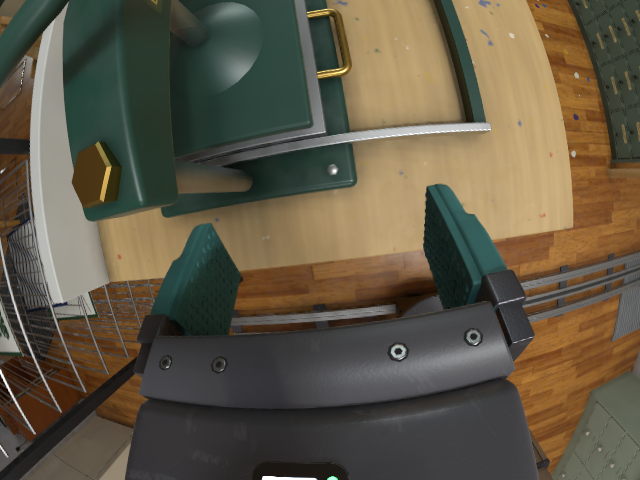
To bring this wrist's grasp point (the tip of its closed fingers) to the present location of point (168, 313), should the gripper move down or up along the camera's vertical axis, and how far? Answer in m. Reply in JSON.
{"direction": "down", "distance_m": 0.028}

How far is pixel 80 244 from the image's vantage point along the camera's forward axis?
1.301 feet

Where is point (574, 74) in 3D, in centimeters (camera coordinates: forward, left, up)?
(96.7, -142.2, 92.5)

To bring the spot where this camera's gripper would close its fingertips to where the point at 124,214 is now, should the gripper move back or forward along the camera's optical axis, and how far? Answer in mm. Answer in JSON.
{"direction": "forward", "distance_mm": 25}

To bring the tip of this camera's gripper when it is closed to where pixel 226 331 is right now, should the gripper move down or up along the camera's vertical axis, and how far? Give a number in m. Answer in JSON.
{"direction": "down", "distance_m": 0.043}

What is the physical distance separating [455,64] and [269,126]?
286 millimetres

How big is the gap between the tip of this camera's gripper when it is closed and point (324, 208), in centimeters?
26.9

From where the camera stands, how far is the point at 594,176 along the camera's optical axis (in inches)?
41.51

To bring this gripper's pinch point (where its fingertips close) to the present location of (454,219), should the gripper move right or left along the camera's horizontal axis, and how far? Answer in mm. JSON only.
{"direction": "right", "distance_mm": 46}

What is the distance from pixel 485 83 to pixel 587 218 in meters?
1.447

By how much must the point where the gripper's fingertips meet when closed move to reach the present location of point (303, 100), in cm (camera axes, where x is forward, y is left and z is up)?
(14.7, 1.8, 14.4)

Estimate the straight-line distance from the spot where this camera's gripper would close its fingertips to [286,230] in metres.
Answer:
0.281

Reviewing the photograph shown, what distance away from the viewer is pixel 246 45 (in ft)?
0.868

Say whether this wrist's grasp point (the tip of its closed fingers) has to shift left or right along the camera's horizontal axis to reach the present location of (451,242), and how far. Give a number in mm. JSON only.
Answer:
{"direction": "right", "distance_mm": 44}

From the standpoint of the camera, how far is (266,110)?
28.4 cm

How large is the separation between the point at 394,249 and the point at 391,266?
35.61 inches

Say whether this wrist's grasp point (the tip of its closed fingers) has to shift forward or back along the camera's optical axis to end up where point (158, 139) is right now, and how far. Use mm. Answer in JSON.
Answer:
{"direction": "forward", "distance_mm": 19}

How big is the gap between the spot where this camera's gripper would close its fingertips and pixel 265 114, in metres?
0.211

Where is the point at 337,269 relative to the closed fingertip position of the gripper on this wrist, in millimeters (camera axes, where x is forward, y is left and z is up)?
(1165, -78, -135)

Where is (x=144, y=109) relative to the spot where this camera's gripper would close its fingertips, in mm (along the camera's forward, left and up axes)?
(4, 104, 75)
